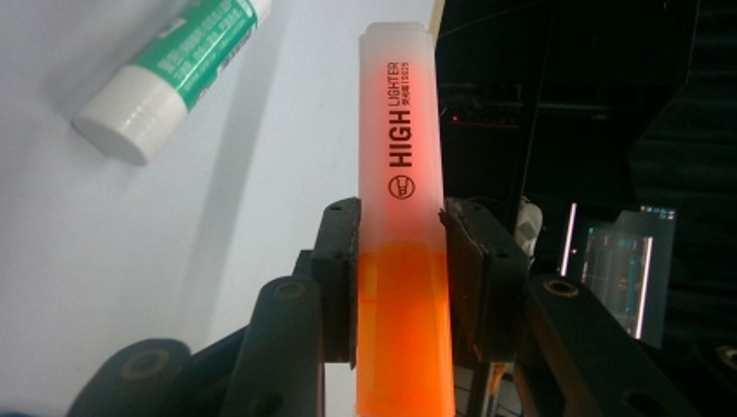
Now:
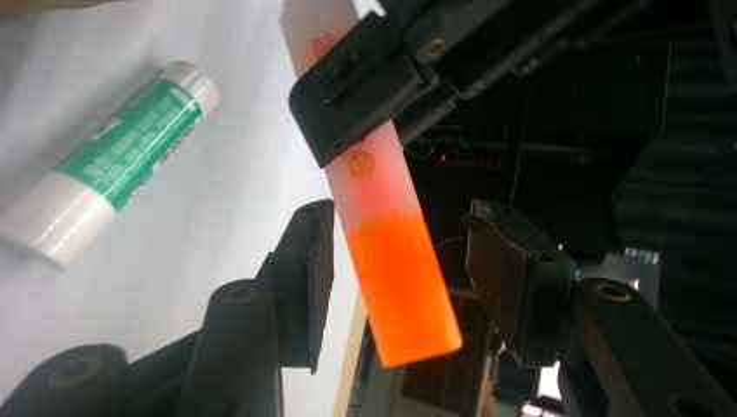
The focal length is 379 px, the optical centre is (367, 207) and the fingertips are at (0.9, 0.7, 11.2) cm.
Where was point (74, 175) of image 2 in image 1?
[150, 68]
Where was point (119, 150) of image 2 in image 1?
[187, 47]
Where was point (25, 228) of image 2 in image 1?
[111, 114]
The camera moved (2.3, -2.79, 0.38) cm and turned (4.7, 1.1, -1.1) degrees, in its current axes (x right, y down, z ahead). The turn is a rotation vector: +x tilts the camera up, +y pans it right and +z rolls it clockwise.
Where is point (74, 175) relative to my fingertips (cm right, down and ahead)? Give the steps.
Same point in image 1: (150, 68)
Lens distortion: small
With the camera's turn undone = (150, 68) rotated by (-4.7, -1.1, 1.1) degrees = (149, 97)
Parallax in y = 97 - 175 = -78 px
Pixels from centre = 97 - 207 = -110 px
Depth = (focal length * move down - pixels from centre * move ahead) / parallax = (379 * (-2.79) - (-110) * 0.38) / (-78) = (-1057.41 - (-41.8)) / (-78) = -1015.61 / (-78) = 13.0 cm
Right of the camera = (x - centre x) * depth / focal length = (74 - 367) * 13.0 / 379 = -10.1 cm
Down from the camera = (y - centre y) * depth / focal length = (175 - 207) * 13.0 / 379 = -1.1 cm
From the fingertips = (right, down, depth) - fingertips = (-10.1, -1.1, 13.0) - (0.9, 0.7, 11.2) = (-11.0, -1.8, 1.8) cm
Would closing now pinch that exact spot? no
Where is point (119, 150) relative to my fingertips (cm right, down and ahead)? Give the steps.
Same point in image 1: (187, 47)
Lens distortion: small
With the camera's turn undone = (187, 47) rotated by (-4.7, -1.1, 1.1) degrees = (186, 78)
Parallax in y = 78 - 150 = -72 px
Pixels from centre = 78 - 207 = -129 px
Depth = (focal length * move down - pixels from centre * move ahead) / parallax = (379 * (-2.79) - (-129) * 0.38) / (-72) = (-1057.41 - (-49.02)) / (-72) = -1008.39 / (-72) = 14.0 cm
Right of the camera = (x - centre x) * depth / focal length = (119 - 367) * 14.0 / 379 = -9.2 cm
Down from the camera = (y - centre y) * depth / focal length = (150 - 207) * 14.0 / 379 = -2.1 cm
From the fingertips = (right, down, depth) - fingertips = (-9.2, -2.1, 14.0) - (0.9, 0.7, 11.2) = (-10.1, -2.8, 2.8) cm
Would closing now pinch that exact spot? no
